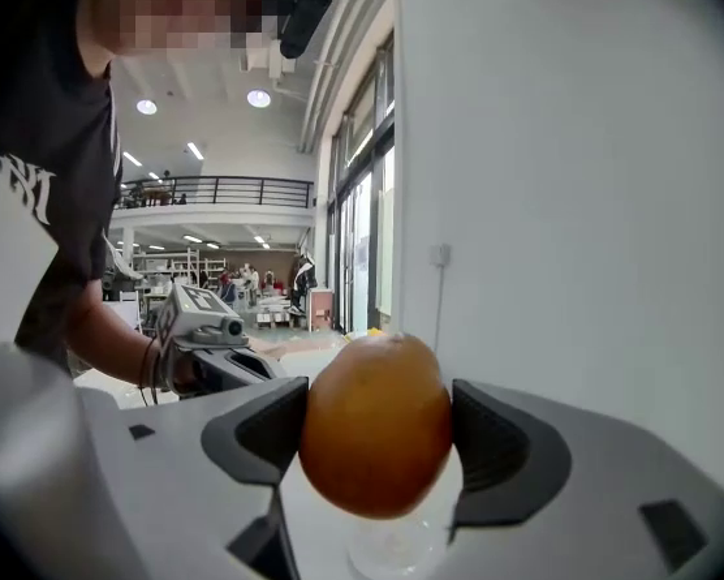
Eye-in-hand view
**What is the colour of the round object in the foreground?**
Orange-brown

**Point column 268, row 245 is less than 2 m from camera, true?**
no

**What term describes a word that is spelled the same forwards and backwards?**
Such a word is called a palindrome.

**Which one is farther, camera-wise: point column 439, row 451 or point column 517, row 383?**
point column 517, row 383

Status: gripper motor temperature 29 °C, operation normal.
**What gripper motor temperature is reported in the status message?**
29 °C

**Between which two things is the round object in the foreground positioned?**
Between the two gripper jaws

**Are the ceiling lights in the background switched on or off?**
The ceiling lights are switched on.

**Kindly provide the distance between the food @ column 376, row 422 and point column 439, row 451.**
0.038 m

**Determine whether the food @ column 376, row 422 is positioned farther from the camera than point column 244, row 196.**
no

